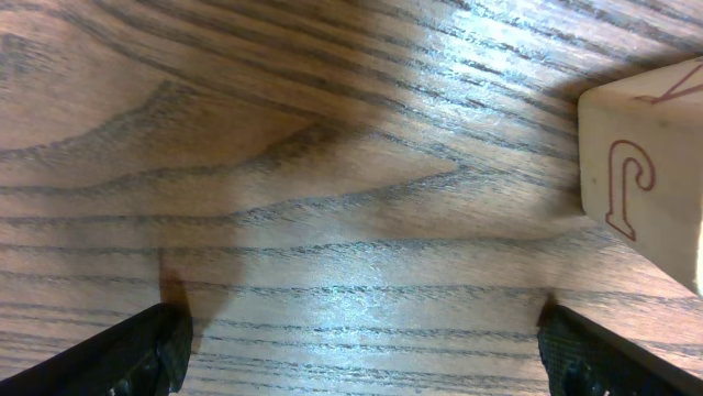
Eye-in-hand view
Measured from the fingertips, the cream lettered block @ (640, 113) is 7.7 cm away.
